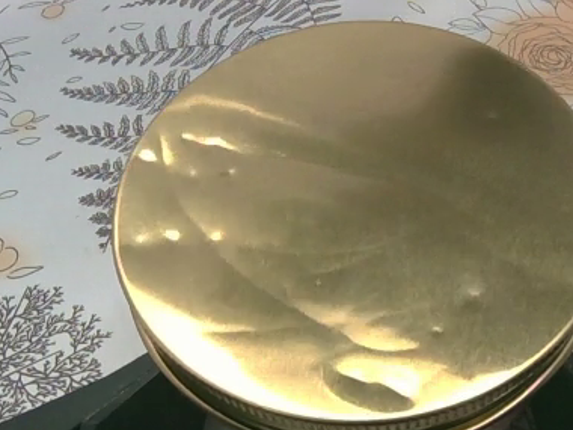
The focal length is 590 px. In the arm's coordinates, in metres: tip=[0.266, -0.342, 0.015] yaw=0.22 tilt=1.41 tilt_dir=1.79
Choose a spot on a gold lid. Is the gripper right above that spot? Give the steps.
Gold lid: at (364, 211)
Spot straight below the gripper: (365, 345)
Error right in the image ≈ -0.001 m
Error up in the image ≈ -0.005 m (measured in the arm's xy plane; from this camera angle, the point appears above the landing spot)
Image right, in the arm's axes = (cos(yaw), sin(yaw)) = (cos(0.22), sin(0.22)) = (0.976, 0.218)
Image up, in the arm's axes = (-sin(yaw), cos(yaw)) = (-0.218, 0.976)
Move = error right × image right + error up × image up = -0.001 × (0.976, 0.218) + (-0.005) × (-0.218, 0.976) = (0.000, -0.005) m
Target = tip + move = (0.266, -0.342) + (0.000, -0.005) = (0.266, -0.347) m
Length of the move = √(0.000² + (-0.005)²) = 0.005 m
Lined up (within 0.02 m)? 0.005 < 0.02, so yes
